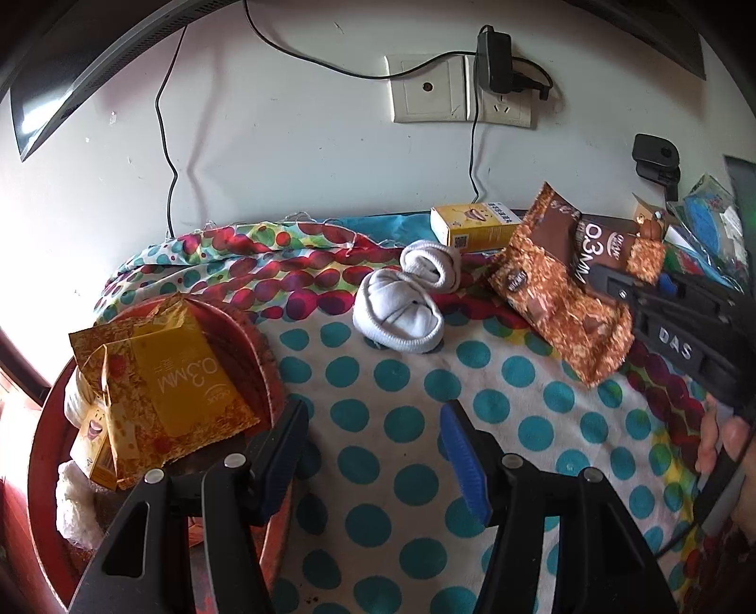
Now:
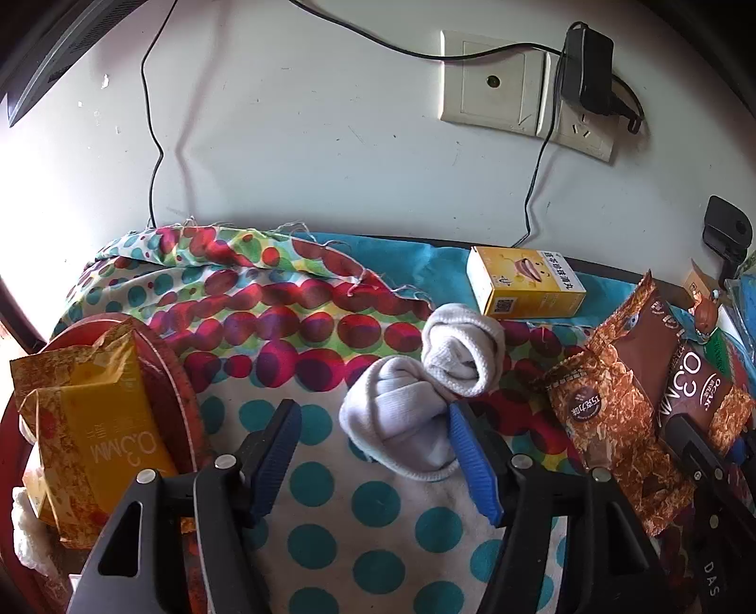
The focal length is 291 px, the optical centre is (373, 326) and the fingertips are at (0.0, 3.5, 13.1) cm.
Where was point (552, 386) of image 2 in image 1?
[491, 277]
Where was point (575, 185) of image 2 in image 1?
[507, 151]
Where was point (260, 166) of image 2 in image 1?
[261, 175]
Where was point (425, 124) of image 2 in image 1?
[383, 127]
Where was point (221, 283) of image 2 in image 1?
[244, 267]
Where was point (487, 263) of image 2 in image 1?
[443, 215]
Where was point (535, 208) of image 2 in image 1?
[479, 175]
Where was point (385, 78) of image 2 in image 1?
[349, 98]
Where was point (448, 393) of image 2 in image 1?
[419, 286]
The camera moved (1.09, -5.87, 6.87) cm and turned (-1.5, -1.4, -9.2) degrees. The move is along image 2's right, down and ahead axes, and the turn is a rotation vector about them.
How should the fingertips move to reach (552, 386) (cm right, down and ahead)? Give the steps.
Same point in image 1: (491, 277)
Lens distortion: too large to triangulate
Depth: about 14.4 cm
Right of the camera: about 10.4 cm
Down from the camera: about 3.5 cm
From the fingertips = (right, down, depth) - fingertips = (10.4, 3.5, 14.4) - (0.0, 3.5, 13.1) = (10.4, 0.0, 1.3) cm
Between the fingers? no
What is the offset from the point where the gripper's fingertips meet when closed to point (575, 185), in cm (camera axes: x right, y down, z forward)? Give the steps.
Same point in image 1: (507, 151)
Lens distortion: too large to triangulate
Depth: about 20.5 cm
Right of the camera: about 19.5 cm
Down from the camera: about -13.6 cm
From the fingertips = (right, down, depth) - fingertips = (19.5, -13.6, 20.5) - (0.0, 3.5, 13.1) = (19.5, -17.1, 7.4) cm
Between the fingers? no
